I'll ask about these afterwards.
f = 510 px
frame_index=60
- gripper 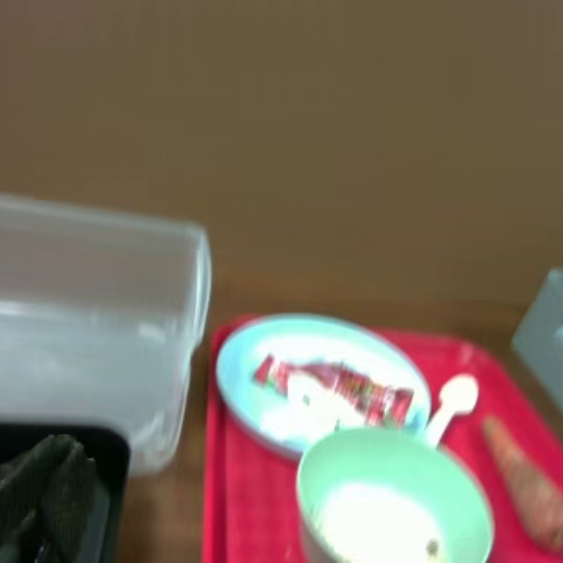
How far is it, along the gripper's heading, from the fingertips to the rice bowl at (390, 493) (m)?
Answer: Looks like 0.178 metres.
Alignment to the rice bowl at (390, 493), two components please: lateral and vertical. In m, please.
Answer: Move the gripper 0.038 metres to the right and 0.210 metres down.
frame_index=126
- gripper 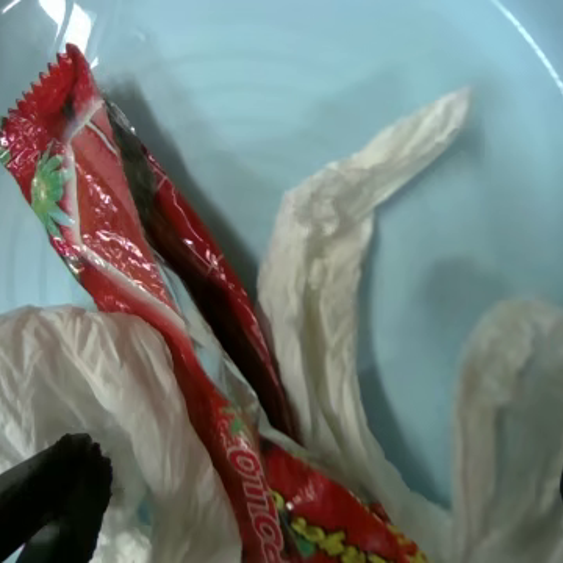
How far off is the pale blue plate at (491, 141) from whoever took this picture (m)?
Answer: Depth: 0.114 metres.
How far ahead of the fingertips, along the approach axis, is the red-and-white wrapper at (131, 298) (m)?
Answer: I'd say 0.019 metres.
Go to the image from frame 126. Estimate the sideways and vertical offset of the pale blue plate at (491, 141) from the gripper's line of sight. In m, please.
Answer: The offset is 0.036 metres to the right and 0.051 metres up.
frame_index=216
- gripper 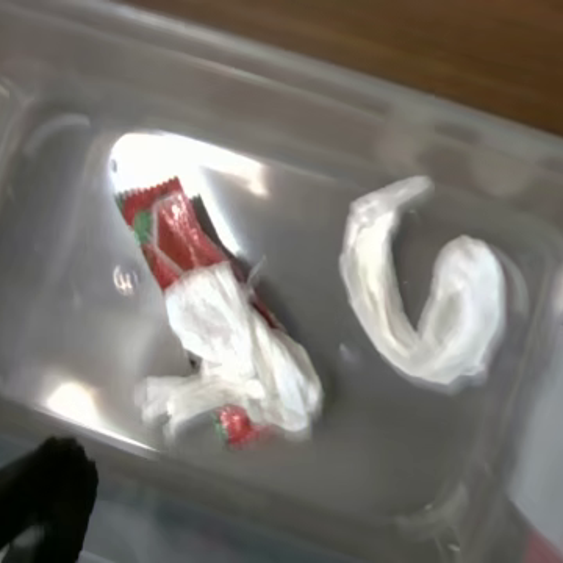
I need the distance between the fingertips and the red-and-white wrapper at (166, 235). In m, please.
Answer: Close to 0.173 metres.
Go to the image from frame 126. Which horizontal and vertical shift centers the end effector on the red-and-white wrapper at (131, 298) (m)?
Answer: Shift it 0.040 metres to the left and 0.025 metres up.
